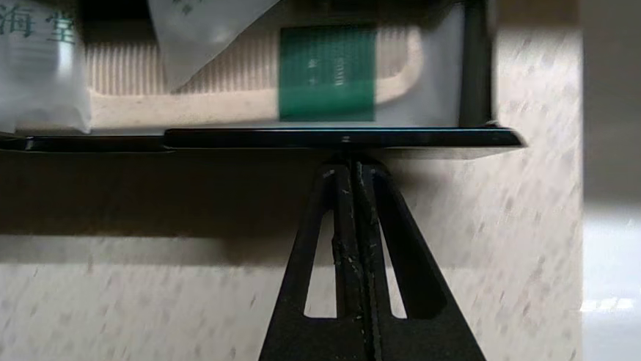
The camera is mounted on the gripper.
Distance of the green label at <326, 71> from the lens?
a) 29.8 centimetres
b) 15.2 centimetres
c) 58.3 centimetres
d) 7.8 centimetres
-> b)
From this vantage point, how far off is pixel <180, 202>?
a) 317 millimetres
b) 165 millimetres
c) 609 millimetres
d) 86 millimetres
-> b)
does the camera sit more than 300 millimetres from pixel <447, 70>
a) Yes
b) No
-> b)
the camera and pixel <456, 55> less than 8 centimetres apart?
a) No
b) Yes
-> a)
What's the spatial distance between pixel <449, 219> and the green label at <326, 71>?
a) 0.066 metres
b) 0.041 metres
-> a)
